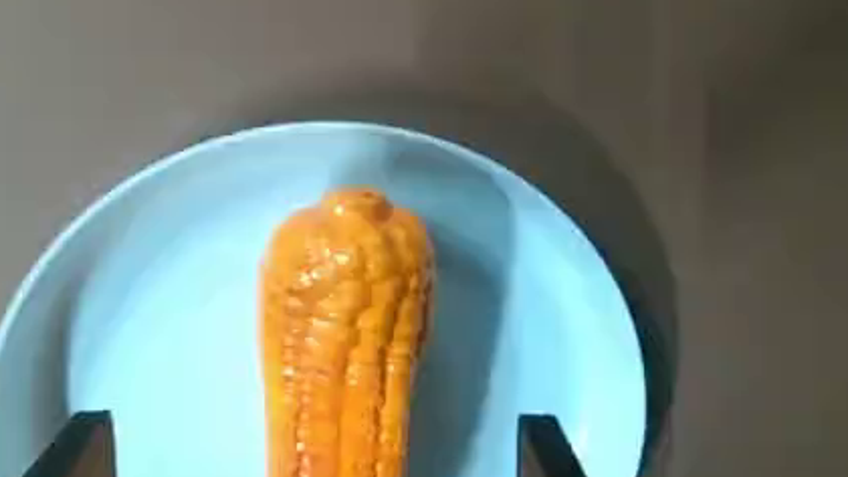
Which of the corn and the pale blue round plate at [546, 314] is closer to the fingertips of the robot arm? Answer in a sentence.
When the corn and the pale blue round plate are compared by distance to the fingertips, the closer is the corn.
